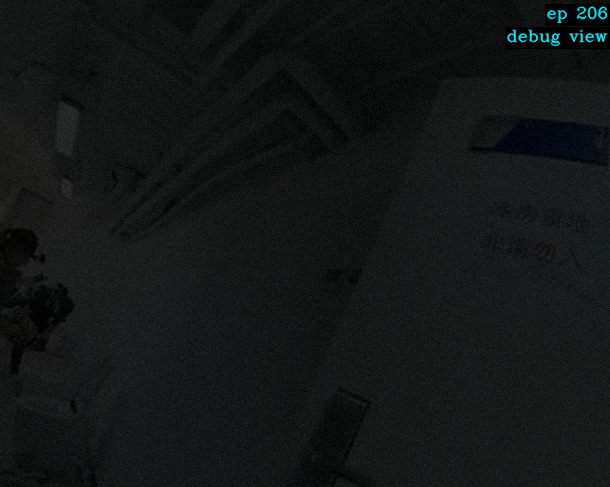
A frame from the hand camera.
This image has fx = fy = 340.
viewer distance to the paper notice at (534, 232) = 2 feet
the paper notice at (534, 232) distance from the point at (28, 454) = 9 feet
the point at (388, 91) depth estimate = 5 feet
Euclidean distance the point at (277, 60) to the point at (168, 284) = 6 feet
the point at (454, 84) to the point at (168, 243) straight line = 9 feet
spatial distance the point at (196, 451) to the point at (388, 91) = 6 feet
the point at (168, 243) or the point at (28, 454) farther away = the point at (168, 243)
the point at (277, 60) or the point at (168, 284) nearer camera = the point at (277, 60)
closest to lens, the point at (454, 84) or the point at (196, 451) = the point at (454, 84)
